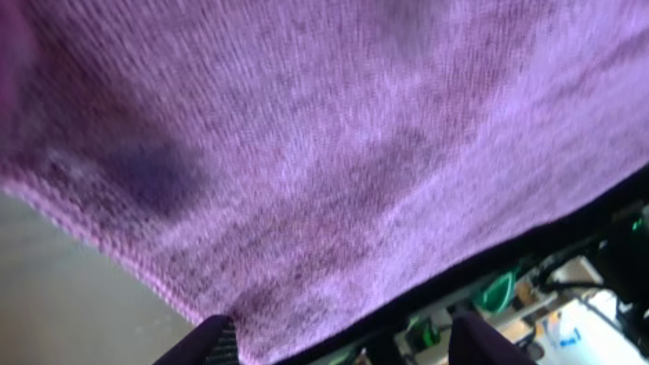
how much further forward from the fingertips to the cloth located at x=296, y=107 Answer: 2.2 cm
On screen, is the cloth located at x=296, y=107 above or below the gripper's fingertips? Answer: above
